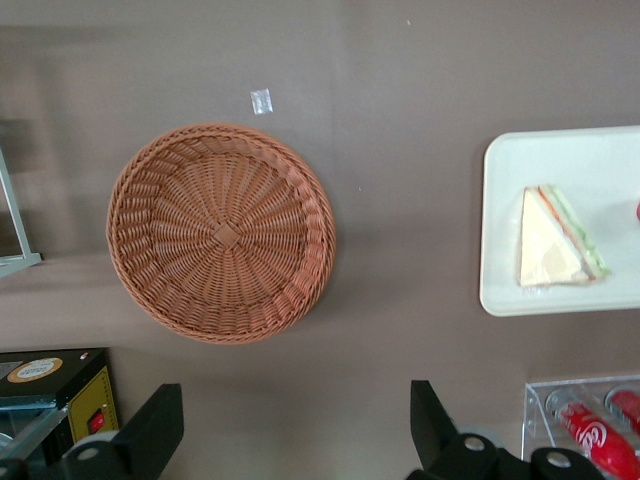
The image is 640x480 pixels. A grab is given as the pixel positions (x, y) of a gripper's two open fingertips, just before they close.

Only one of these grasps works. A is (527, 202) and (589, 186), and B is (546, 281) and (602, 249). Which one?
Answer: B

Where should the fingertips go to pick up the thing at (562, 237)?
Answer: [[544, 259], [596, 225]]

